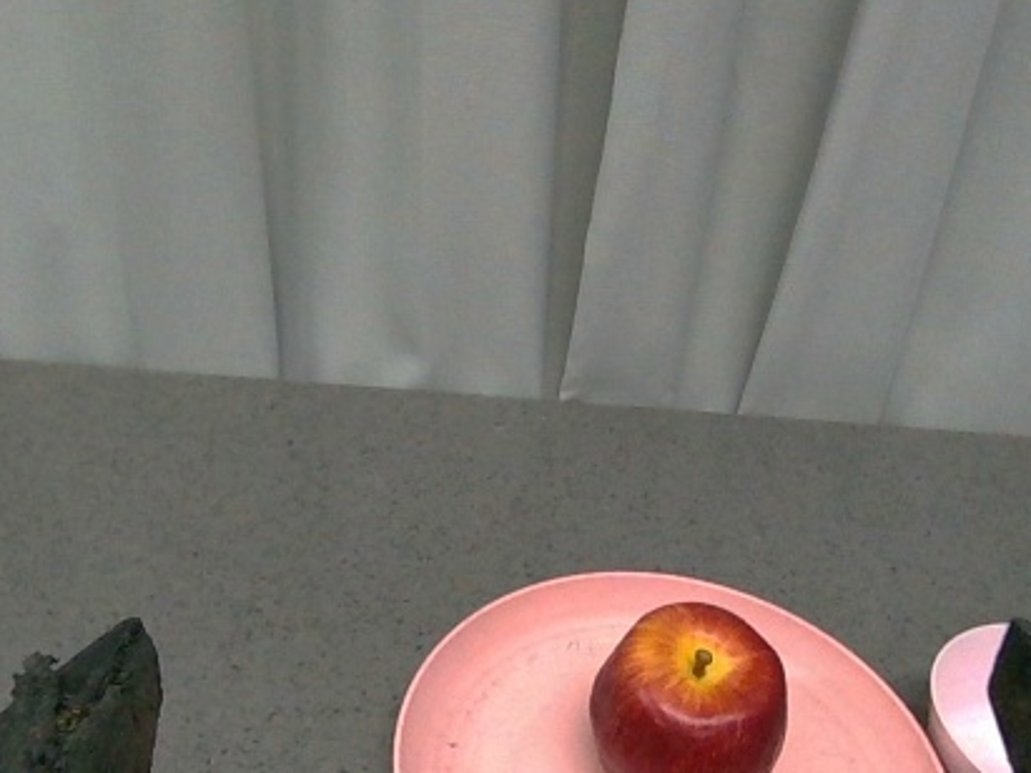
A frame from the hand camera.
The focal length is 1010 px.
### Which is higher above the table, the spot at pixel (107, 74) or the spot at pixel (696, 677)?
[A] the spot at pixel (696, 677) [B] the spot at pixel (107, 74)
B

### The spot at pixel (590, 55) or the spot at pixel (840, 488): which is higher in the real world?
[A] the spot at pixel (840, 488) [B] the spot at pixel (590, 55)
B

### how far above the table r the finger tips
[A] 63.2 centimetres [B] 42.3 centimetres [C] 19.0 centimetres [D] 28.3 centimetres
D

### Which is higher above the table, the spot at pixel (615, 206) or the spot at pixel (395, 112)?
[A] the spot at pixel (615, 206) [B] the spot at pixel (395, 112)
B

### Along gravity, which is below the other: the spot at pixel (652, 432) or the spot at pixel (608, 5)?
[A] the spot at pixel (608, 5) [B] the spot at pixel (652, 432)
B

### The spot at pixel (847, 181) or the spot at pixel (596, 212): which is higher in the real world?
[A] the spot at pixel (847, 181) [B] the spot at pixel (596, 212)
A

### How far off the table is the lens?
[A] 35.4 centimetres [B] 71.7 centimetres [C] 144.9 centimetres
A

